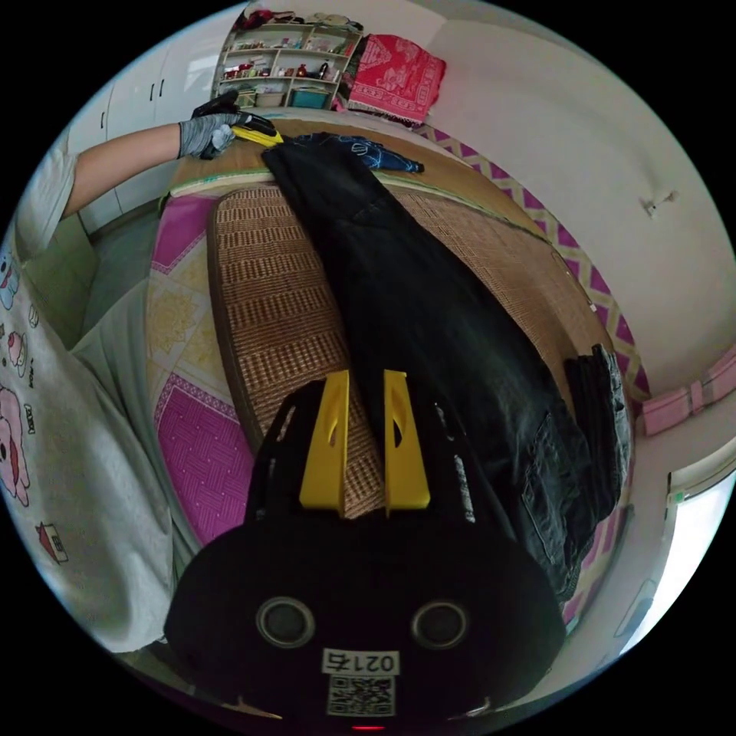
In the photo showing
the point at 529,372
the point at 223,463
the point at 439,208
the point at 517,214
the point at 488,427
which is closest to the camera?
the point at 223,463

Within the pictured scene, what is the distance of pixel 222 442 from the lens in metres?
0.203

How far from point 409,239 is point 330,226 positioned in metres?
0.163

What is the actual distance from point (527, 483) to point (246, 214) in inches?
25.90

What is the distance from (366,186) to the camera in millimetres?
435

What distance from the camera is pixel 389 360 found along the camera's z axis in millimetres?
265

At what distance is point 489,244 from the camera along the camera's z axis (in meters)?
0.596

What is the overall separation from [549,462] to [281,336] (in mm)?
502

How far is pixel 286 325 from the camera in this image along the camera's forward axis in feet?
0.880

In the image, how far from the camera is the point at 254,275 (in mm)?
277

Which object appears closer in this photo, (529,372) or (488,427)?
(488,427)

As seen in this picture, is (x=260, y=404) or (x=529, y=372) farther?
(x=529, y=372)

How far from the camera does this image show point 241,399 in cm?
22.1

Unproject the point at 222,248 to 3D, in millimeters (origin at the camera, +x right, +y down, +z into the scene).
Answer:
(-239, -202, 271)

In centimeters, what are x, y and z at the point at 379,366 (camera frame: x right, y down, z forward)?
(1.0, -1.0, 26.1)

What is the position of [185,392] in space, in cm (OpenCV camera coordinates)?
(-21.9, 2.0, 20.4)

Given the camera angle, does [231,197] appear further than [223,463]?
Yes

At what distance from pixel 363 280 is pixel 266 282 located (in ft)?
0.463

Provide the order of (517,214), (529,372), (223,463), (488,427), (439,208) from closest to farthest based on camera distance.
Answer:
(223,463) < (488,427) < (529,372) < (439,208) < (517,214)

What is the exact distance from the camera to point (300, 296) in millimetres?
291

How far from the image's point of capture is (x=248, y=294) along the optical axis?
0.263m

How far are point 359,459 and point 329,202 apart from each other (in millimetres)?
481

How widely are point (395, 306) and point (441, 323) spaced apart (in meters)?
0.082
